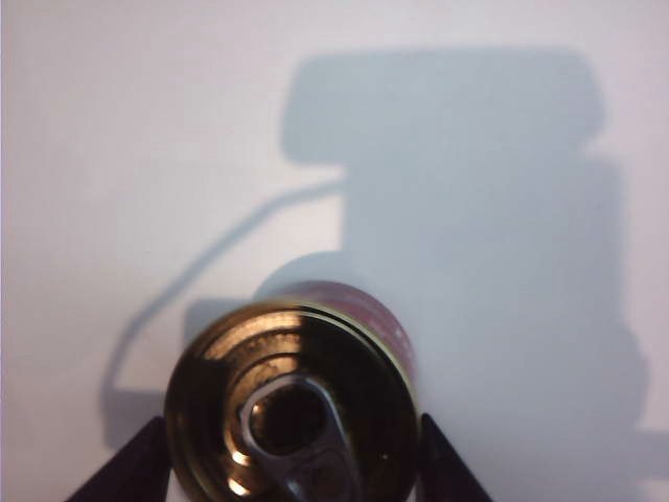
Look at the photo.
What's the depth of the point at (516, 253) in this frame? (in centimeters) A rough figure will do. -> About 13 cm.
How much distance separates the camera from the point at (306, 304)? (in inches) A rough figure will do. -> It's about 4 in away.
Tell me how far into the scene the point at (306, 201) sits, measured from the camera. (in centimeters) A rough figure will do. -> The depth is 13 cm.
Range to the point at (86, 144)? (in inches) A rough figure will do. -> It's about 6 in away.
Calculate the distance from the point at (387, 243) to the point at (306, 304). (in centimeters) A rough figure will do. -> Close to 4 cm.
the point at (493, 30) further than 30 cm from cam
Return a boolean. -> False
